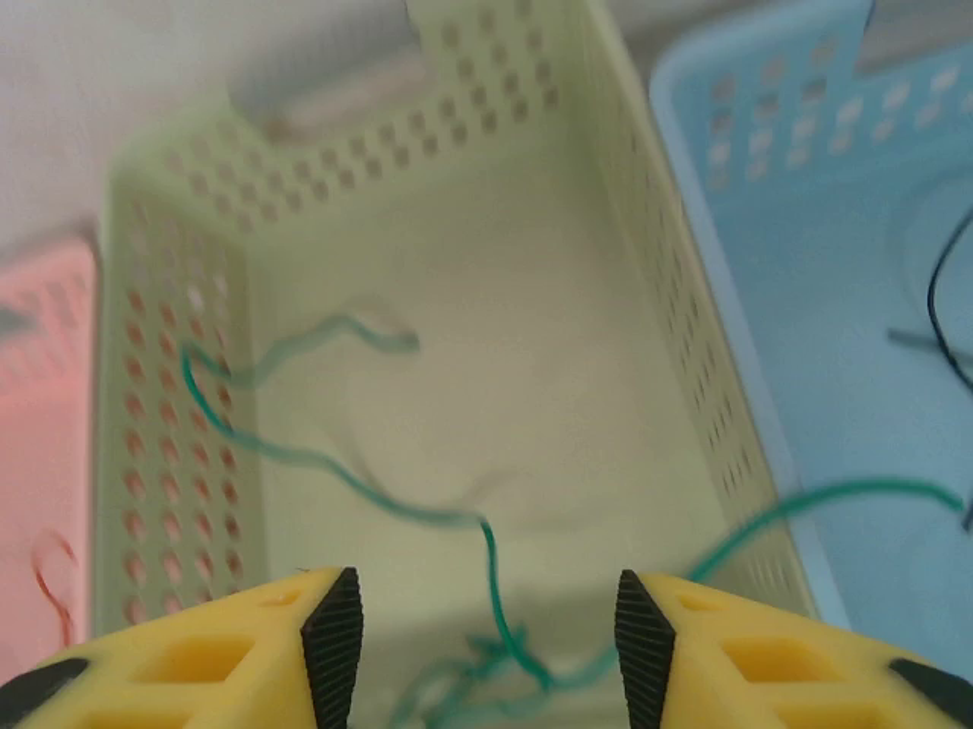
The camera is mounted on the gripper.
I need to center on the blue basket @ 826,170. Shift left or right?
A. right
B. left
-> A
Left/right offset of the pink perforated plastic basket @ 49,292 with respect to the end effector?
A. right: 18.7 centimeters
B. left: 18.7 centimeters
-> B
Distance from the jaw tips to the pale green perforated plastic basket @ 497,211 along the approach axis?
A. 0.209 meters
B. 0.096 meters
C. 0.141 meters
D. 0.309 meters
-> A
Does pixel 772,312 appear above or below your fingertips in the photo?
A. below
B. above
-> B
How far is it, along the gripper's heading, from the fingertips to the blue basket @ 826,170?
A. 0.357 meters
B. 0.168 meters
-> B
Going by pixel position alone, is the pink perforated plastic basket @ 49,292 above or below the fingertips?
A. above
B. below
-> A
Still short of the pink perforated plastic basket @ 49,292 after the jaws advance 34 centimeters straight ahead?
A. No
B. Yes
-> A
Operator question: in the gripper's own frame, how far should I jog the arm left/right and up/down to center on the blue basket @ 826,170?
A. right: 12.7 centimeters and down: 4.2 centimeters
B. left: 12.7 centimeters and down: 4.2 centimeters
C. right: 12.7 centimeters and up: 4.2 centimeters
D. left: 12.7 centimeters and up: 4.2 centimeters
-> C
